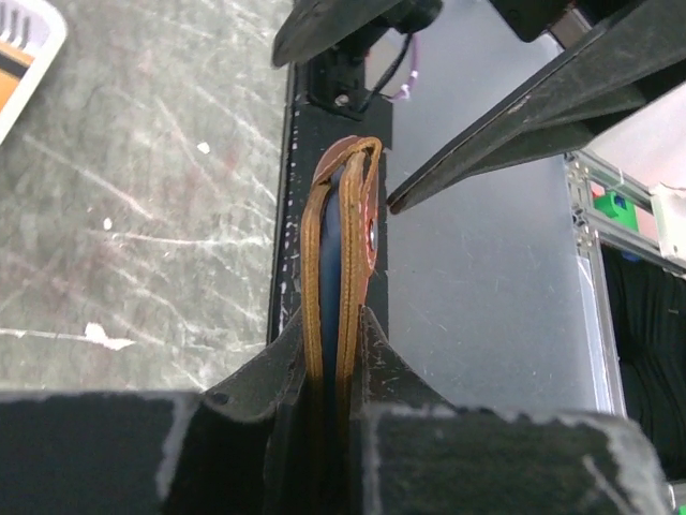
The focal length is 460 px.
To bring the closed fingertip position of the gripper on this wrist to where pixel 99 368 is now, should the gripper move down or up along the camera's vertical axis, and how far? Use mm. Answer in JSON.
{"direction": "down", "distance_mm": 58}

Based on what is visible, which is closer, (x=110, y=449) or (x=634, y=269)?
(x=110, y=449)

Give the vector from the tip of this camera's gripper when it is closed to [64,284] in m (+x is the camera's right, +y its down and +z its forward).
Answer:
(-0.190, 0.000, 0.173)

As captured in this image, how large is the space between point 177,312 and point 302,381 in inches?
11.76

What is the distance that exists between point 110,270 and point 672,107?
1.773m

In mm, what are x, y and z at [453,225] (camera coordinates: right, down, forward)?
(136, -39, 563)

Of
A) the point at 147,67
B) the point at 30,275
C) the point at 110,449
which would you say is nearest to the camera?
the point at 110,449

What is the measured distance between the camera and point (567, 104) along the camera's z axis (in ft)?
0.347

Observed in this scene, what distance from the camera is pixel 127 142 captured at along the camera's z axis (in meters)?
0.372

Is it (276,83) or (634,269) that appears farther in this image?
(634,269)

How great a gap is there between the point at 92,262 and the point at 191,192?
9.5 cm

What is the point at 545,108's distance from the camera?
0.107 meters

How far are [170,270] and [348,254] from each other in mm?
312

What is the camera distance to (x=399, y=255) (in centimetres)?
49.7

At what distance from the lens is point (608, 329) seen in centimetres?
70.9

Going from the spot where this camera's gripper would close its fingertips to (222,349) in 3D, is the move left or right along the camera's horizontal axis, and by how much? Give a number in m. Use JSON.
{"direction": "left", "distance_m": 0.095}

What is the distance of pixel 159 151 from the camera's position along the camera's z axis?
384mm

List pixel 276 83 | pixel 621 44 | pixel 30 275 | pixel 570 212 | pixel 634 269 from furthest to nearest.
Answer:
pixel 634 269, pixel 570 212, pixel 276 83, pixel 30 275, pixel 621 44

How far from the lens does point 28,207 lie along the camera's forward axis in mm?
322

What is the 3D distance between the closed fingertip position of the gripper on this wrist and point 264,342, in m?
0.256

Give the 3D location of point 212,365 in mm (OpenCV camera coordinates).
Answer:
(-101, 84, 364)

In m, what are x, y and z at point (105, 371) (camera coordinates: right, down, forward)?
(-0.163, 0.079, 0.322)

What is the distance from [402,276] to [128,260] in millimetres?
266

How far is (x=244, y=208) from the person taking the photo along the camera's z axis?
1.360 ft

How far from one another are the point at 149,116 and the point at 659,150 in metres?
1.955

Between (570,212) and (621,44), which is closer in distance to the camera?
(621,44)

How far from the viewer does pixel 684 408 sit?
82.2 centimetres
